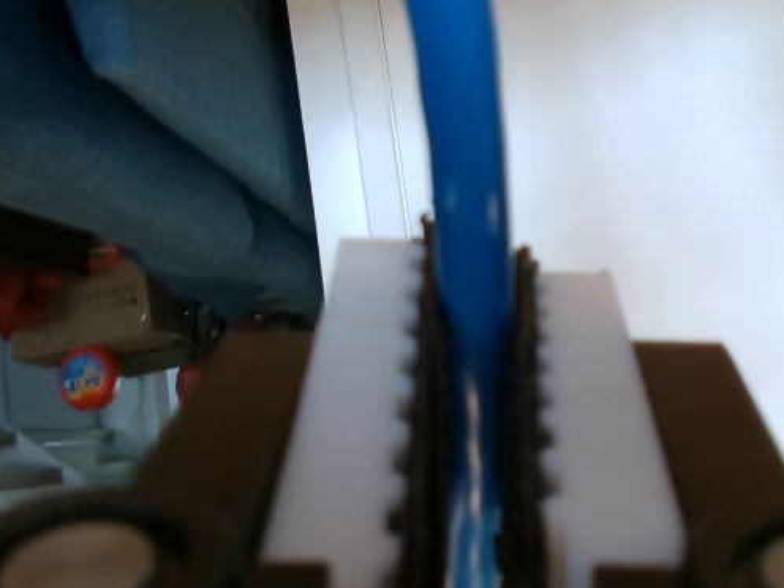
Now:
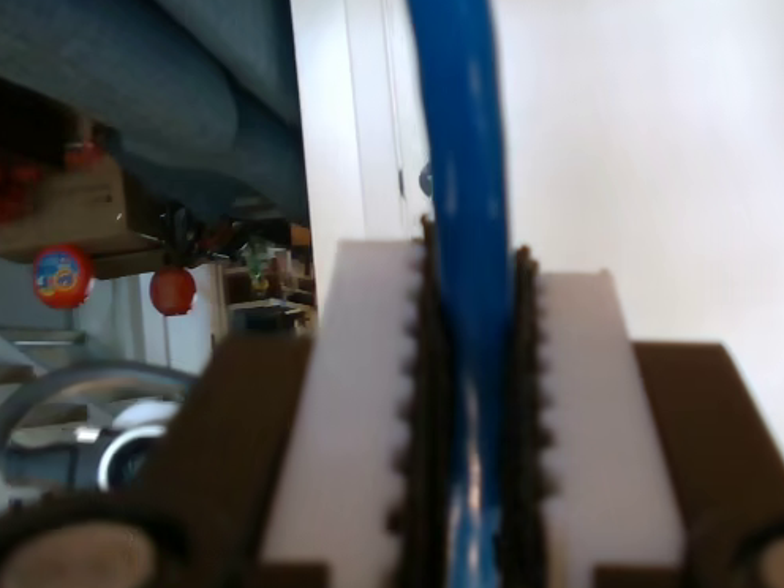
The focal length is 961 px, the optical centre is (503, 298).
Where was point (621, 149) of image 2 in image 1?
[629, 237]
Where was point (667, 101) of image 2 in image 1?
[671, 189]
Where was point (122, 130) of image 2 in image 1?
[141, 249]
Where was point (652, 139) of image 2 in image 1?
[658, 227]
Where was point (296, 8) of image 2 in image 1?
[306, 118]
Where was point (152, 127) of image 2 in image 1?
[169, 245]
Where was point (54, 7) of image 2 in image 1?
[70, 146]
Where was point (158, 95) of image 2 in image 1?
[174, 216]
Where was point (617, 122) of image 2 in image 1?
[622, 211]
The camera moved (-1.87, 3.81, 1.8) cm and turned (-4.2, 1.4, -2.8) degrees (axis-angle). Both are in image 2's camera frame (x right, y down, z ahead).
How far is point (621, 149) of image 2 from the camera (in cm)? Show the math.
Match in image 1: (629, 237)
Lens distortion: small
Corrected for the turn = (629, 237) rotated by (4.2, -1.4, 2.8) degrees = (611, 172)
Shift in y = 172 − 149 = 23 px
Pixels from centre = 172 − 298 = -126 px
Depth = (focal length × move down − pixels from centre × move ahead) ÷ shift = (961 × 3.81 − (-126) × 1.8) ÷ 23 = (3661.41 − (-226.8)) ÷ 23 = 3888.21 ÷ 23 = 169.1 cm
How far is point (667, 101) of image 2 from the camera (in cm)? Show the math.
Match in image 1: (671, 189)
Lens distortion: small
Corrected for the turn = (671, 189) rotated by (4.2, -1.4, 2.8) degrees = (655, 125)
Shift in y = 125 − 101 = 24 px
Pixels from centre = 125 − 298 = -173 px
Depth = (focal length × move down − pixels from centre × move ahead) ÷ shift = (961 × 3.81 − (-173) × 1.8) ÷ 24 = (3661.41 − (-311.4)) ÷ 24 = 3972.81 ÷ 24 = 165.5 cm
